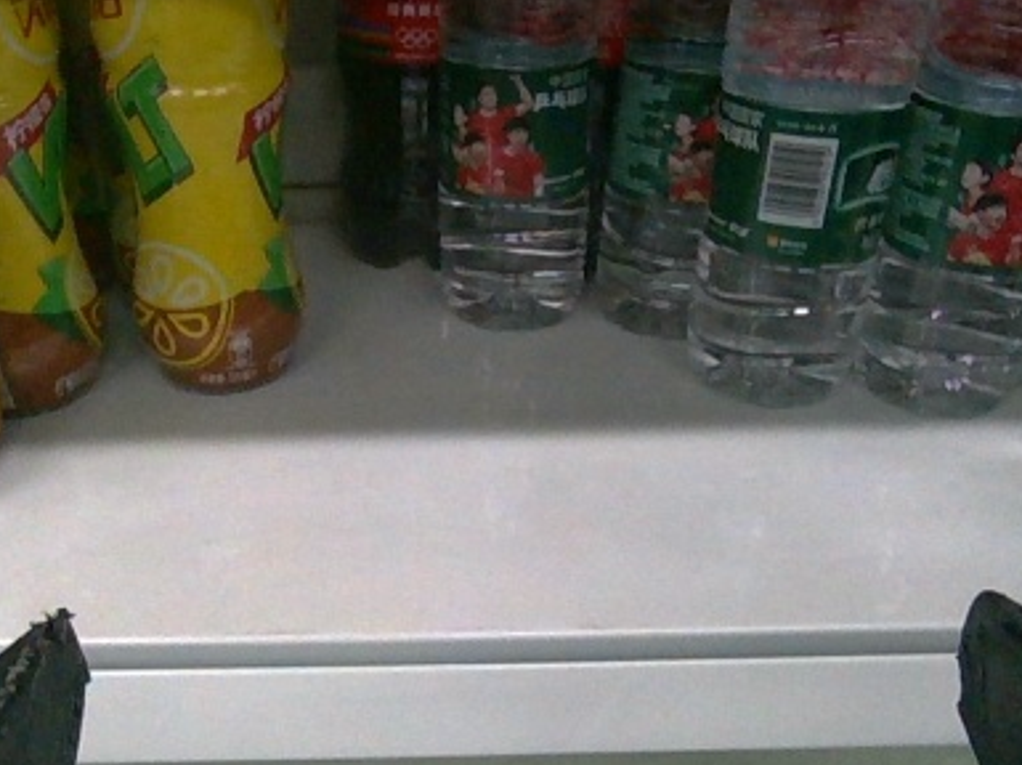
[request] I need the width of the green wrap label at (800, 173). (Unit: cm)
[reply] It's about 5.9 cm across.
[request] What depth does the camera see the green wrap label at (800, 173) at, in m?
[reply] Maybe 0.366 m.
